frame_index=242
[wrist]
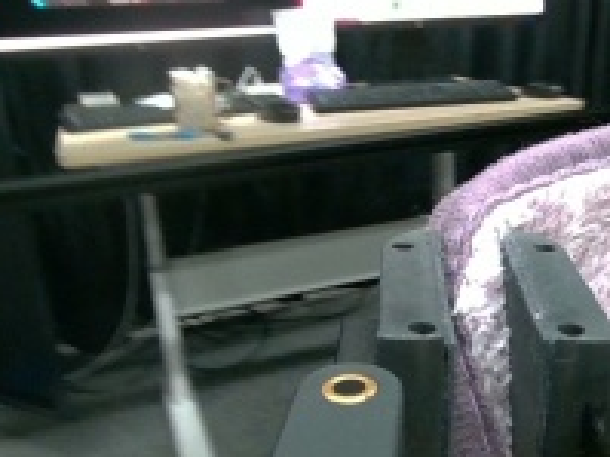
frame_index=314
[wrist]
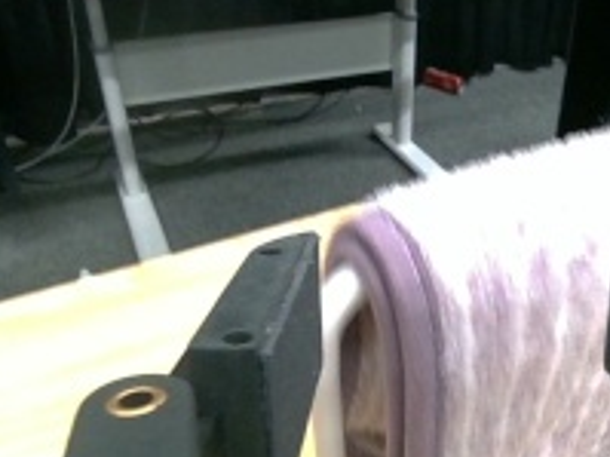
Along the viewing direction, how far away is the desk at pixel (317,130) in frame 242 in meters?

It's about 1.18 metres away.

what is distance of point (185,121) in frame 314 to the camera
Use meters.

2.14 metres.

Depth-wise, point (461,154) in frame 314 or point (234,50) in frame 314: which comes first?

It's point (234,50) in frame 314.

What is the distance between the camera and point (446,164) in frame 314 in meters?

1.88 metres.

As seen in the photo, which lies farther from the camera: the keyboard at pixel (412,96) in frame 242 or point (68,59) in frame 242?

Point (68,59) in frame 242 is further.

